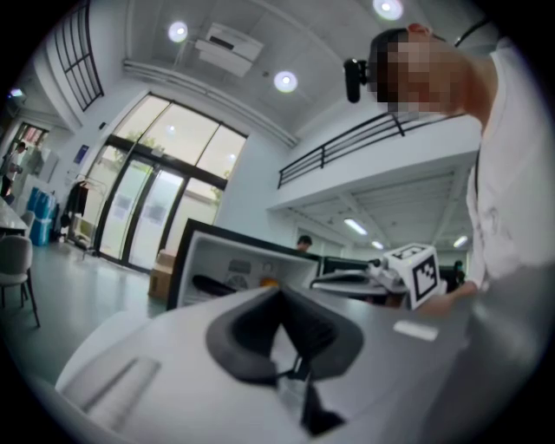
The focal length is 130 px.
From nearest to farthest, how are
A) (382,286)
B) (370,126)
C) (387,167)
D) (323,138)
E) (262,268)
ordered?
(382,286)
(262,268)
(387,167)
(370,126)
(323,138)

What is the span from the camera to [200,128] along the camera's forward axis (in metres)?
2.796

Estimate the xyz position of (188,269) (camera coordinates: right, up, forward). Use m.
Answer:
(-0.182, -0.096, 0.227)

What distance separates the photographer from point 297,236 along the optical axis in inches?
153.11

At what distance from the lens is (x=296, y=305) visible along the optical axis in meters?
0.084

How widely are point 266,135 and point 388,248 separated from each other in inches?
242.87

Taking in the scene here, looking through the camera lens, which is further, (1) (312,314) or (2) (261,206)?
(2) (261,206)

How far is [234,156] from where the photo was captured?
333.9 centimetres

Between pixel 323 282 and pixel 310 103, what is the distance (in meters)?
4.647

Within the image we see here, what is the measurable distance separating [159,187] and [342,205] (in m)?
4.228

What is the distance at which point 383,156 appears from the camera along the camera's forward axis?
1.341 metres

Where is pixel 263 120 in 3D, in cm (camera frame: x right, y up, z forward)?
(-44.2, 298.0, 323.0)

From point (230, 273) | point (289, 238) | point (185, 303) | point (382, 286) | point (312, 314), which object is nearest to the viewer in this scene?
point (312, 314)

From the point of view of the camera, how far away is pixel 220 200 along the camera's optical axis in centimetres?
299.3

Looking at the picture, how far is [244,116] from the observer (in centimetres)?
315.8

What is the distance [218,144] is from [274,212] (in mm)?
2477

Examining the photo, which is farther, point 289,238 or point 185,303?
point 289,238

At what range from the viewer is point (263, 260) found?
0.534 meters

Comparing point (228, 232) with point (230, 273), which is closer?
point (228, 232)

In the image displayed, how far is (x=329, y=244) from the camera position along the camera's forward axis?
4.957 m

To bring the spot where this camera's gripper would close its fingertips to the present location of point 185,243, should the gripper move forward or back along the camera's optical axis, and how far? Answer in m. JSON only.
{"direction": "forward", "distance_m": 0.111}

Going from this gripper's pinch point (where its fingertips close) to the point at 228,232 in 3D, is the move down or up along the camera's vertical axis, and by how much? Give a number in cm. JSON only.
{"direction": "up", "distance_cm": 3.0}

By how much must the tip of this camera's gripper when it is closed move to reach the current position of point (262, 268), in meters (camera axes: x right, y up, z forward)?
(-0.075, -0.141, 0.418)

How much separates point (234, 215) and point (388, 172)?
2945 millimetres

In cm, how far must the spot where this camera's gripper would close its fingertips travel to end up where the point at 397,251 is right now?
20.9

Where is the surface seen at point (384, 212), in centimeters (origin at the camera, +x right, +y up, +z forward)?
(252.8, 21.9, 260.8)

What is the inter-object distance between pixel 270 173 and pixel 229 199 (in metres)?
1.432
